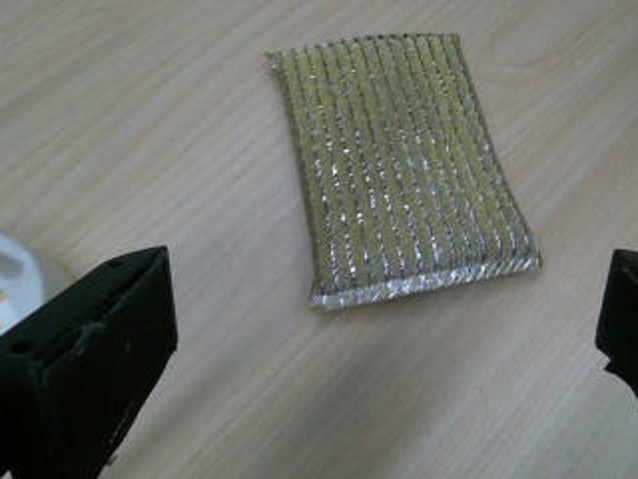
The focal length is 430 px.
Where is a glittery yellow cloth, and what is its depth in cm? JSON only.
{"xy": [419, 228], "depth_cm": 17.3}
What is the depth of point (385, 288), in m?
0.17
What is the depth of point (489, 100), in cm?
20.8
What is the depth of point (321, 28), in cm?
22.2
